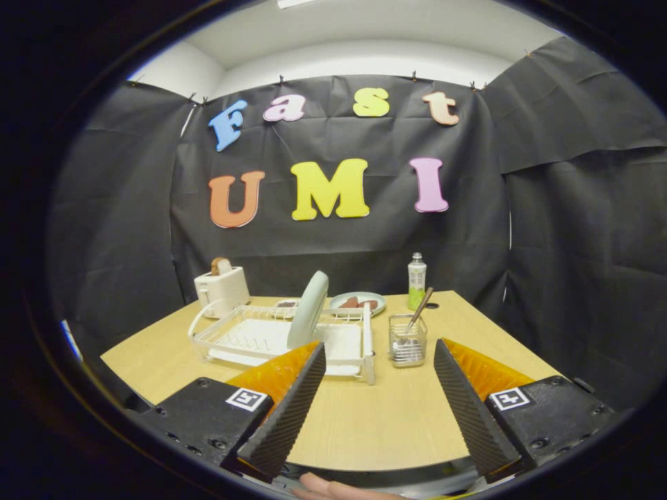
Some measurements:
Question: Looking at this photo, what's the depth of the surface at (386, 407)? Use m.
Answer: 0.258 m

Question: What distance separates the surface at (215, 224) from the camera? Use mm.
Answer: 1023 mm

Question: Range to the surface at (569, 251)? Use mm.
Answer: 451 mm

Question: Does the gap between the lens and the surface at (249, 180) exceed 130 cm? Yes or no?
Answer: no

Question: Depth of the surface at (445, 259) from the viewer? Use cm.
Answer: 93.5 cm

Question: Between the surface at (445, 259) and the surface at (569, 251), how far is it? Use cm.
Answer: 57.7 cm

